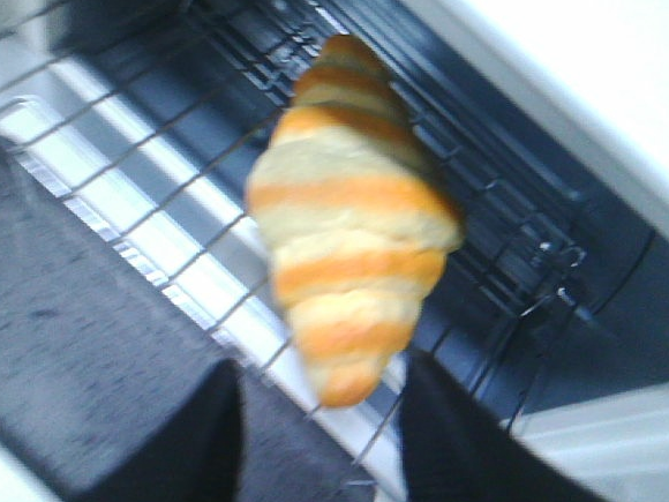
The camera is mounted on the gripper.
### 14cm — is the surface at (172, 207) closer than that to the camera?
nope

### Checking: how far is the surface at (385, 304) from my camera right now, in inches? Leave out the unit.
7.7

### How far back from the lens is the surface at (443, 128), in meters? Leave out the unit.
0.345

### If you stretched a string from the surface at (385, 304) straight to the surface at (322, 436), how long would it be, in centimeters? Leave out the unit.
10.7

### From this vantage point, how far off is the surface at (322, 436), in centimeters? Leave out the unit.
27.2

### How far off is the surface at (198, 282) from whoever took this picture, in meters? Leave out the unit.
0.246

